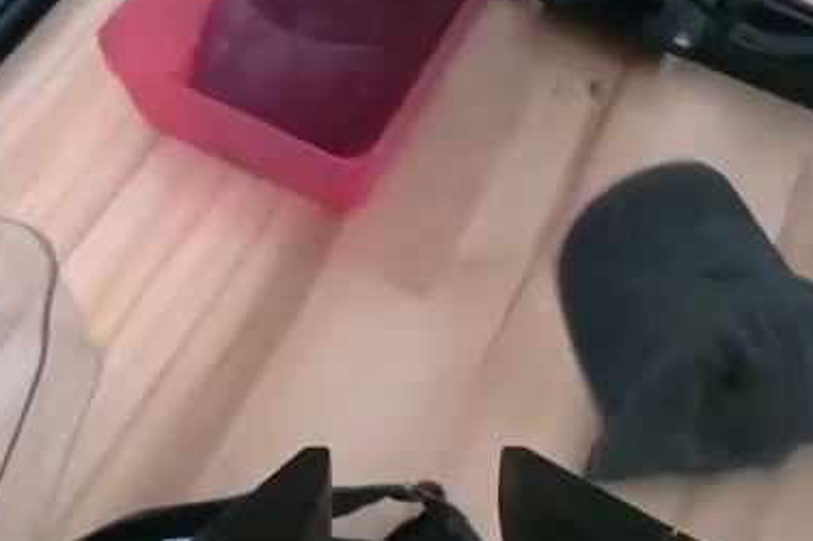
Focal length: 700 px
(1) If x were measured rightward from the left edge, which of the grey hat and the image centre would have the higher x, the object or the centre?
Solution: the object
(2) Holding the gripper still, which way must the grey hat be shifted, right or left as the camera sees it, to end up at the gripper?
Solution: left
